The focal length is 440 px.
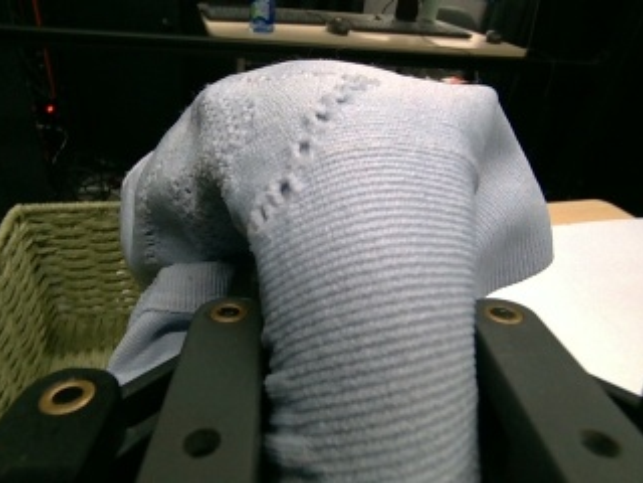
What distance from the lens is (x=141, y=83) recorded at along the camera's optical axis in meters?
1.530

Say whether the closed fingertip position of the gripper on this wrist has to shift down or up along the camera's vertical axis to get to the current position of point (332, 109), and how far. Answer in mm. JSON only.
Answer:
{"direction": "up", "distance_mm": 29}

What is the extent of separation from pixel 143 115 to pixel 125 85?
11.8 cm

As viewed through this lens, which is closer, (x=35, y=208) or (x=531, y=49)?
(x=35, y=208)

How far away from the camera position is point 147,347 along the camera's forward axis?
3.87 inches

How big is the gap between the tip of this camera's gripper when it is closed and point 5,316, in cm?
25.5

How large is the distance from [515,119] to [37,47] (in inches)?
53.21

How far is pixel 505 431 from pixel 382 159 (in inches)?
1.72

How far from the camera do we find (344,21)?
1.390 m

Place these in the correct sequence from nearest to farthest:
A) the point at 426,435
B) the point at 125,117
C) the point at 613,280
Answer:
the point at 426,435 → the point at 613,280 → the point at 125,117

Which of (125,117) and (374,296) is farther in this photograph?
(125,117)

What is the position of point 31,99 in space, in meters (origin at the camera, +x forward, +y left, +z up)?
(1.232, 0.848, 0.414)

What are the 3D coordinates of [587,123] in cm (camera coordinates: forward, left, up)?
(137.3, -82.9, 36.7)

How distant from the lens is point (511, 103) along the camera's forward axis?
4.737 feet

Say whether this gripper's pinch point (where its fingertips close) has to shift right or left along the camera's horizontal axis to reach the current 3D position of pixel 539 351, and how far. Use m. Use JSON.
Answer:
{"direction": "right", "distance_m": 0.027}

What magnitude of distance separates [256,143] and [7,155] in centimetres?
151.9

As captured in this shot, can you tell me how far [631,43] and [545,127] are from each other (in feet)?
0.984

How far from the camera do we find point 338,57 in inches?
45.19

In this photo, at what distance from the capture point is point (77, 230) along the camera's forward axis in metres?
0.323

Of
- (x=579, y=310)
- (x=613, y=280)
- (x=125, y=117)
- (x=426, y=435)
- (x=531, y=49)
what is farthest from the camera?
(x=125, y=117)

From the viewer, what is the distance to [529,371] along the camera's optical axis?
0.065 meters

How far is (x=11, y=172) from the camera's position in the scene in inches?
50.50

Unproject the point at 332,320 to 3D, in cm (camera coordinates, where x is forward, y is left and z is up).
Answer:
(6.4, -0.2, -1.2)

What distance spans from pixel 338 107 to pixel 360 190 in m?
0.017

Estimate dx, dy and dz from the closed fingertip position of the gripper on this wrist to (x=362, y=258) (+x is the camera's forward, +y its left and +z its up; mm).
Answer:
(-48, 1, 4)

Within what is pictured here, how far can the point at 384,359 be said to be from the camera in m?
0.061

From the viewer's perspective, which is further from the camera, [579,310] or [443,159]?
[579,310]
